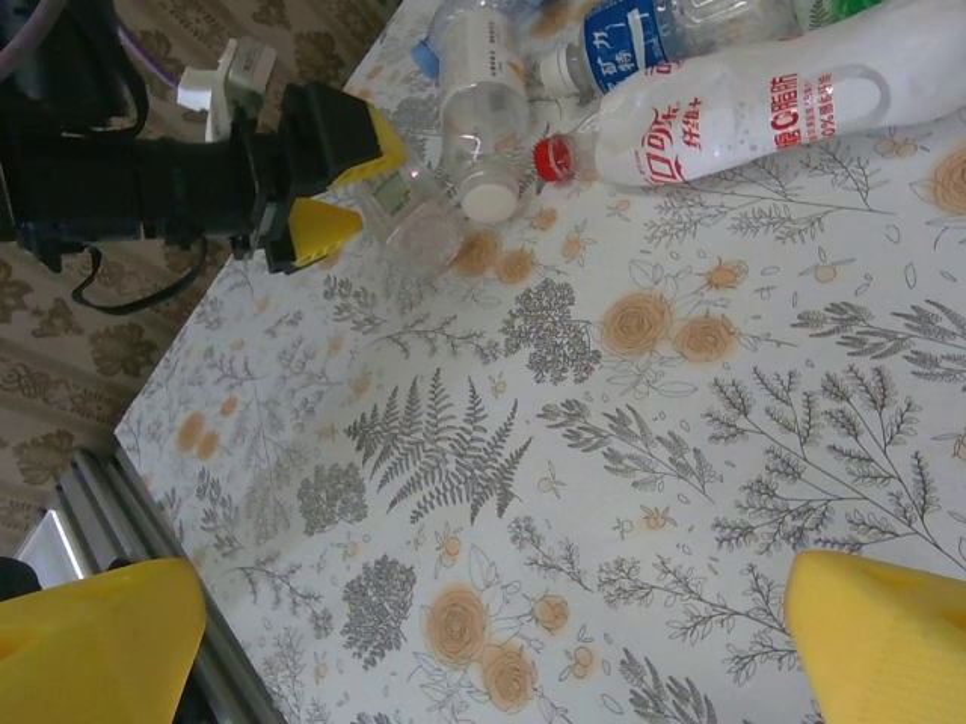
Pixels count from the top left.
**Question:** Please say distance from gripper finger tip until the blue-labelled bottle at x=628, y=36. Report lengths in cm.
**Answer:** 36.7

**Question:** So how far away from us is the white-labelled bottle at x=710, y=113 in this picture, in cm?
**Answer:** 31.5

**Question:** To get my fingers lined up with the white label at x=480, y=53, which way and how far do I move sideways, in cm? Count right as positive.
**Answer:** -0.3

**Question:** Where does the white-labelled bottle at x=710, y=113 sit, left or right, with respect to the gripper?
**Answer:** right

**Question:** if the hand moves 20cm straight ahead, does it still fall short of the white label at x=480, y=53
(Y/N)
**Answer:** Y

**Question:** camera image wise should i go up or down to be aiming at the white-labelled bottle at x=710, y=113
**Answer:** up

